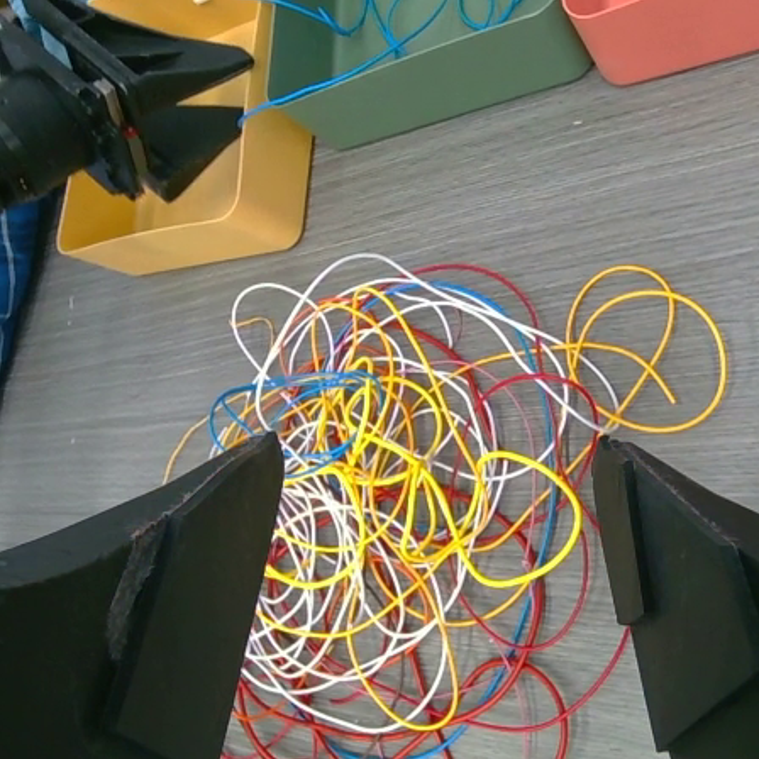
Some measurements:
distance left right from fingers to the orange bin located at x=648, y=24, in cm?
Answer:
right: 8.9 centimetres
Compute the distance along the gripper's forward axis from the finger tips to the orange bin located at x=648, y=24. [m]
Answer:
0.224 metres
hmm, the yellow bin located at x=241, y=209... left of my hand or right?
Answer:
left
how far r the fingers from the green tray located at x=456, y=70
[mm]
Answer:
260 millimetres
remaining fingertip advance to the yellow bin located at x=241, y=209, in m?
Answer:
0.244 metres
